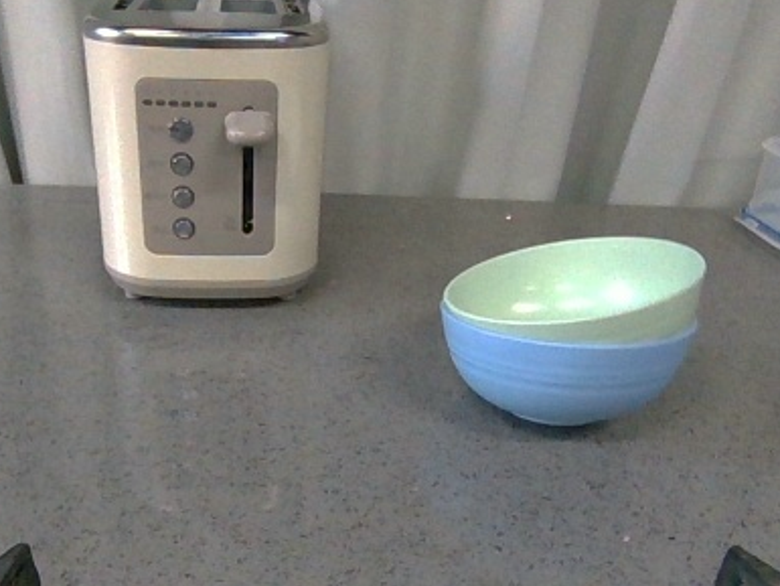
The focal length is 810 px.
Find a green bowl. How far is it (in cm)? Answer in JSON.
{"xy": [584, 290], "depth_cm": 49.4}
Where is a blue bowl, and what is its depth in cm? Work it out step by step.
Position in the image: (562, 384)
Edges: (454, 361), (671, 377)
Size in pixels = sqrt((671 - 454)**2 + (377 - 361)**2) = 218 px
Actual size ~ 10.9 cm
Depth = focal length * actual size / size in pixels = 810 * 10.9 / 218 = 40.5 cm
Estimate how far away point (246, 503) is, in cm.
39.1
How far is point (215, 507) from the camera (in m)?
0.387
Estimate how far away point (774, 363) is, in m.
0.529
